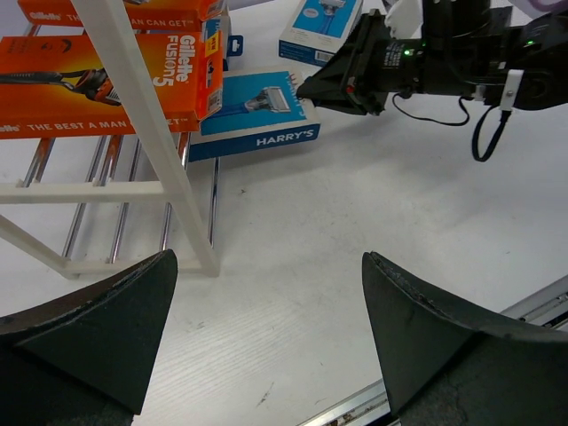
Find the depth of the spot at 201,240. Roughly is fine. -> The spot at 201,240 has a depth from the camera of 34 centimeters.
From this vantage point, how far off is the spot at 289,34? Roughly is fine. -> The distance between the camera and the spot at 289,34 comes out to 61 centimeters.
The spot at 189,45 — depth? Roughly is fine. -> The distance between the lens and the spot at 189,45 is 31 centimeters.
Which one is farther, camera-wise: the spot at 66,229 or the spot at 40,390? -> Comparing the spot at 66,229 with the spot at 40,390, the object at greater depth is the spot at 66,229.
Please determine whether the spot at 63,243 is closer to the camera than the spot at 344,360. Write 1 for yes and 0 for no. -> 0
